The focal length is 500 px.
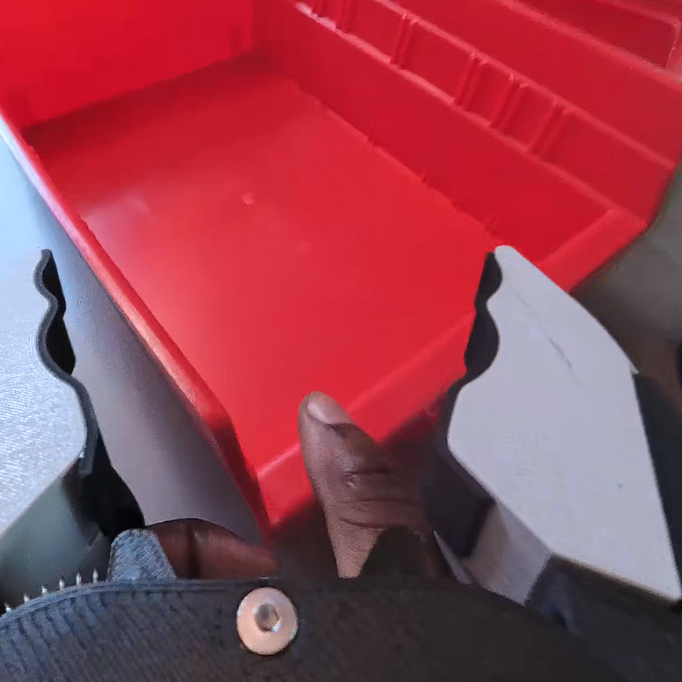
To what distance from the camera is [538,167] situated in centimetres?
23.9

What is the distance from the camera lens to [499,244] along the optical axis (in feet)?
0.903

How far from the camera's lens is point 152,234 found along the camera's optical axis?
0.802ft

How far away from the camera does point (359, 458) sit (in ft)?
0.384

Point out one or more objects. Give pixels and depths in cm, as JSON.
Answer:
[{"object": "empty red bin", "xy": [127, 12], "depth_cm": 26.6}]

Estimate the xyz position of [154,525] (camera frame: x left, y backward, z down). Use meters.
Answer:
(0.022, -0.060, 0.021)

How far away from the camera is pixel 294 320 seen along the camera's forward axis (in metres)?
0.232

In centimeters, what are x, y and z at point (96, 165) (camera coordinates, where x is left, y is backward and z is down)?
(14.2, -26.3, -10.2)

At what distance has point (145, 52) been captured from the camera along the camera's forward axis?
0.951 ft

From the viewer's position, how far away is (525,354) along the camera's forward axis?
100mm

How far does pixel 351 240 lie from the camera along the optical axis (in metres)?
0.262
